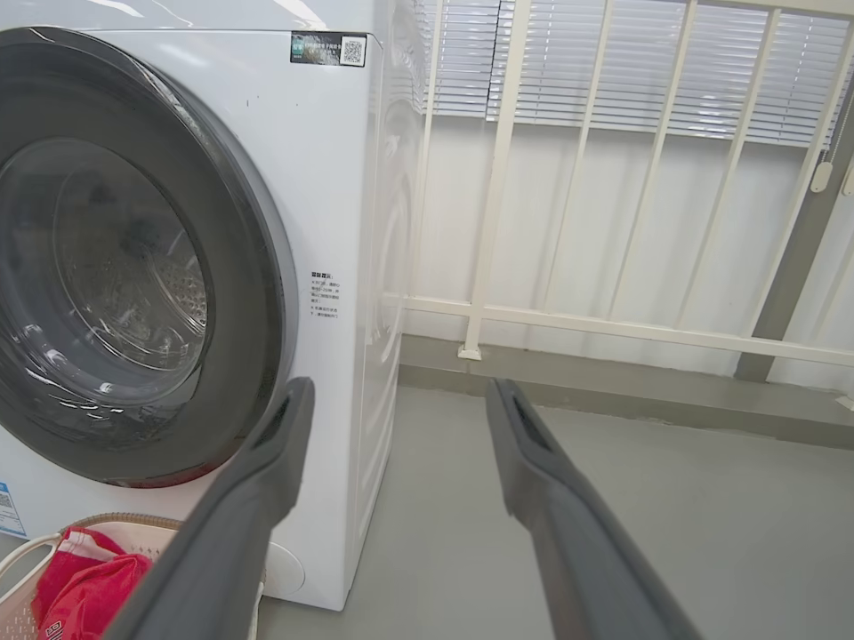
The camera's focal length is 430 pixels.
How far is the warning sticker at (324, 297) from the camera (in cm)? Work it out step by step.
Actual span ≈ 4.6 cm
Edges: (323, 316), (326, 272)
Apparent span = √((326 − 323)² + (316 − 272)²) = 44 px
Distance from the camera = focal length × actual span ÷ apparent span = 430 × 4.6 ÷ 44 = 45.0 cm
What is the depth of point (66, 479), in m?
0.590
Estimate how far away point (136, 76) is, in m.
0.357
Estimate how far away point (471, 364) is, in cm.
127.2
